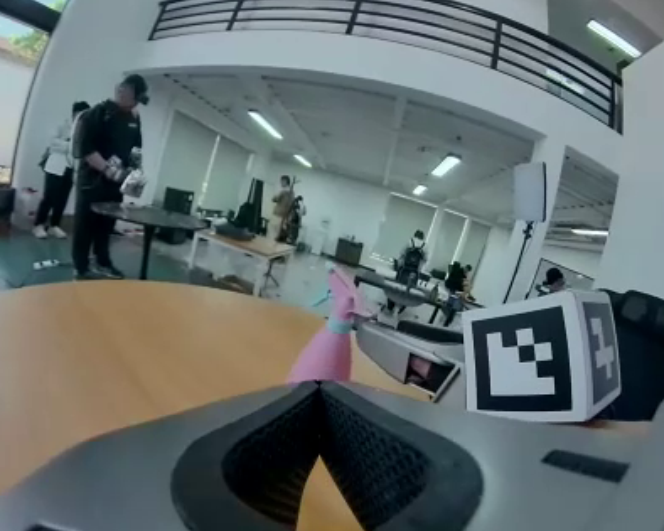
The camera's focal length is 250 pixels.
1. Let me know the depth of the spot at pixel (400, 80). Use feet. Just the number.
5.3
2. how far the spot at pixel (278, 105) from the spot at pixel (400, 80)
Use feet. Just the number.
6.2
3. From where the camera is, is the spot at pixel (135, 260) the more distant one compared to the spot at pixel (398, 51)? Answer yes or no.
Yes
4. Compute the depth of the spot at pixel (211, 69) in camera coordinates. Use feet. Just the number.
6.3
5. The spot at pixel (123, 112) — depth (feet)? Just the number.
3.7
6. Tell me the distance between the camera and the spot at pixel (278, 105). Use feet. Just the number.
9.5
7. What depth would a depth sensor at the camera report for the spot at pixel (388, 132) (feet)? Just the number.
9.6
